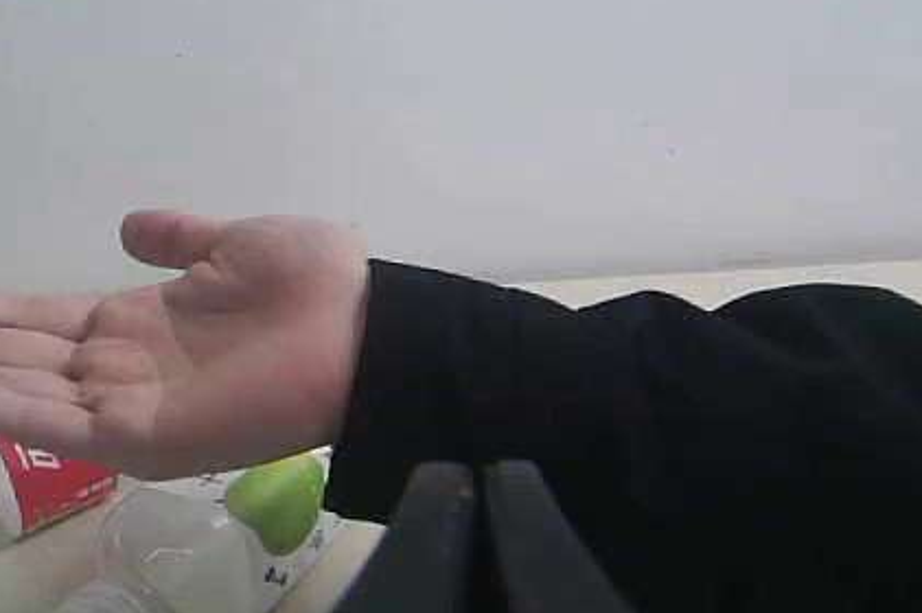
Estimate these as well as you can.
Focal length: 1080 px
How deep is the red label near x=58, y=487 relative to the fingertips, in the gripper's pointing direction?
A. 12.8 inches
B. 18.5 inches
A
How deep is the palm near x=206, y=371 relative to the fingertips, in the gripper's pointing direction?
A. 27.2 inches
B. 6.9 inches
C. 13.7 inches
B
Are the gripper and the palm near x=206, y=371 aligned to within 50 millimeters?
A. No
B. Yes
A
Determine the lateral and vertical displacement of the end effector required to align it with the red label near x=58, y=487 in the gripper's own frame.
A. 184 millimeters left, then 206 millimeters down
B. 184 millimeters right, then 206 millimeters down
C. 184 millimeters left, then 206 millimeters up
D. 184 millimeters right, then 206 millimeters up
A
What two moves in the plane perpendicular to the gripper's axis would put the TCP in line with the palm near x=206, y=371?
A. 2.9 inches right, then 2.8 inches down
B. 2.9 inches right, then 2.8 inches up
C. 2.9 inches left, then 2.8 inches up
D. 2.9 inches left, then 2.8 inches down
D
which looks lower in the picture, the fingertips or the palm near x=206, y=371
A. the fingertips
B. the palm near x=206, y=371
A
